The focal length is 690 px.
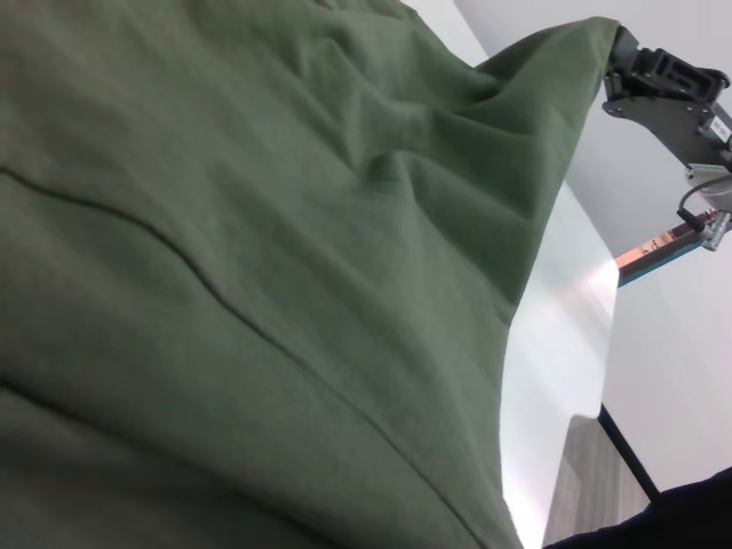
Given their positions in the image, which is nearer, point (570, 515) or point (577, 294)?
point (577, 294)

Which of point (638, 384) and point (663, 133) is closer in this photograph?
point (663, 133)

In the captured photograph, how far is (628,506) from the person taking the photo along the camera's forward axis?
7.445ft

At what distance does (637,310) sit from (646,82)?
72.35 inches

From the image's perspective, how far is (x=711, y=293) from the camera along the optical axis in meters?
2.10

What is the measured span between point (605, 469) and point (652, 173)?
1.71 m

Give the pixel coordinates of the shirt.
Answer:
[230, 287]

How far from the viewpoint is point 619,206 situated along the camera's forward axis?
832 mm

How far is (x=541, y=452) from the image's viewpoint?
1.206 ft

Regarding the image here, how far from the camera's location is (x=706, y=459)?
88.66 inches

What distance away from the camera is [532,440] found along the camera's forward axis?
0.37 meters

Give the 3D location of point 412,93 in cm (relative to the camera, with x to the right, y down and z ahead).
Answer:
(3.2, -11.0, 41.2)

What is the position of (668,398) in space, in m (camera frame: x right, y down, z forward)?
(0.984, 0.379, 2.235)

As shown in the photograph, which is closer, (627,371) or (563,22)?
(563,22)

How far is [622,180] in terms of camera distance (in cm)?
82.3

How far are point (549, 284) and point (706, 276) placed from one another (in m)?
1.78

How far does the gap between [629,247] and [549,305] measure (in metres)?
0.38

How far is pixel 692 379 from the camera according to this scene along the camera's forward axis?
7.186 feet
